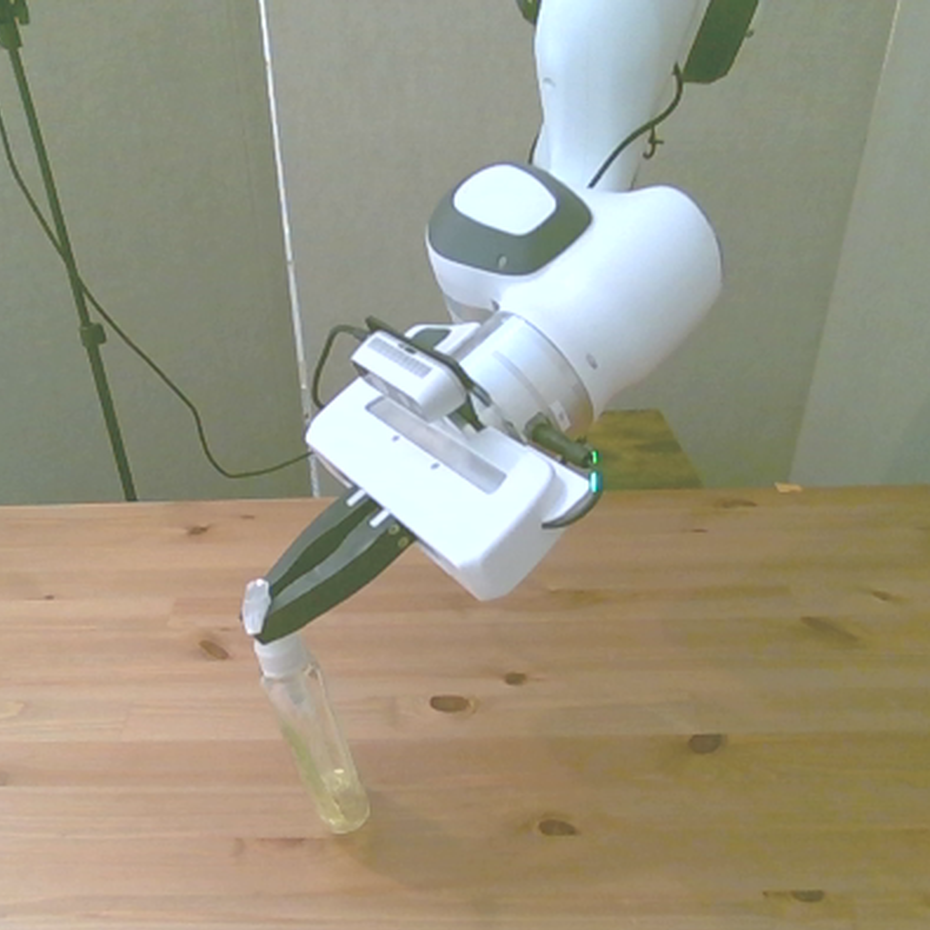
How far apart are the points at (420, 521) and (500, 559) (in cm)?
5.3
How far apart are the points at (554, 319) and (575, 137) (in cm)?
25.4
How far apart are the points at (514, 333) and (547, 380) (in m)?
0.033
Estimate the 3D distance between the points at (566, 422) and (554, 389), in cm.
2.1
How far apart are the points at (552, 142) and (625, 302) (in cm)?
24.6
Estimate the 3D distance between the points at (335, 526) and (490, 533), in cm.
11.0
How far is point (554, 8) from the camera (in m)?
0.627
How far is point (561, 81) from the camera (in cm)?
65.7
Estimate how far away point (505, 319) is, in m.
0.515
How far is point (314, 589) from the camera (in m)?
0.514
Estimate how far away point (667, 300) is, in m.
0.509
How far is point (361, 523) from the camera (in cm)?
51.8
